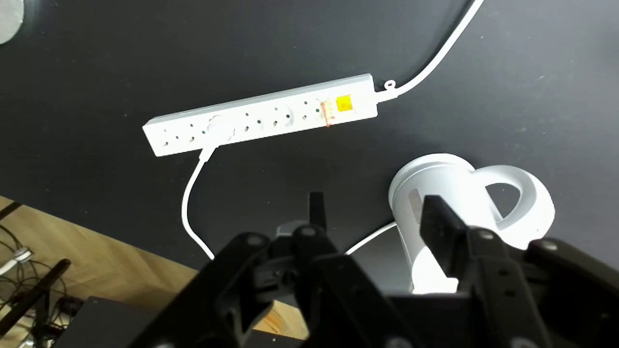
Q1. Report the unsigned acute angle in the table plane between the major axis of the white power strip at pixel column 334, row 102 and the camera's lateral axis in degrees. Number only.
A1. 13

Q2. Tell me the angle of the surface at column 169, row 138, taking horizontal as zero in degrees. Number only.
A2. 10

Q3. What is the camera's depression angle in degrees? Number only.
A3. 61

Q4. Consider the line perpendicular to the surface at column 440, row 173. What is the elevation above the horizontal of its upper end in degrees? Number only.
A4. 1

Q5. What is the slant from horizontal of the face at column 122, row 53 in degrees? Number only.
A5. 0

